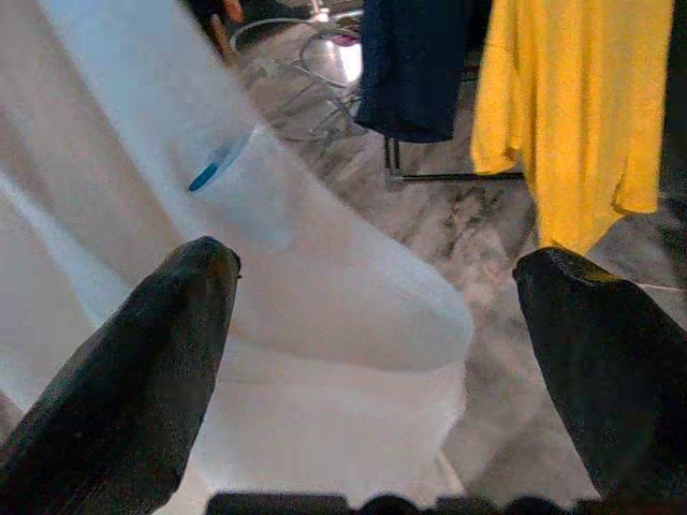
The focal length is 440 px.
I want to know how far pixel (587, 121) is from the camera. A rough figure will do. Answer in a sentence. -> Seen from the camera, pixel (587, 121) lies at a depth of 63 cm.
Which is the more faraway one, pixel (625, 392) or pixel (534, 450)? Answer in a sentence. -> Of the pair pixel (625, 392) and pixel (534, 450), the one farther out is pixel (534, 450).
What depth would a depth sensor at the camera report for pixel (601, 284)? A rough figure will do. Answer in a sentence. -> The distance from the camera to pixel (601, 284) is 8 cm.
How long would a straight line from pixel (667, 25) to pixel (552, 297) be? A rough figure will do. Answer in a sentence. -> The distance separating pixel (667, 25) and pixel (552, 297) is roughly 79 cm.
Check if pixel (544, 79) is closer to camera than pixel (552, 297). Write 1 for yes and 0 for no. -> 0
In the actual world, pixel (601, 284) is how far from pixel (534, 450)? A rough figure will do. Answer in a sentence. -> Between pixel (601, 284) and pixel (534, 450), the distance is 75 cm.
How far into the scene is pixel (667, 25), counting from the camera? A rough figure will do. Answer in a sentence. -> The camera sees pixel (667, 25) at a depth of 65 cm.
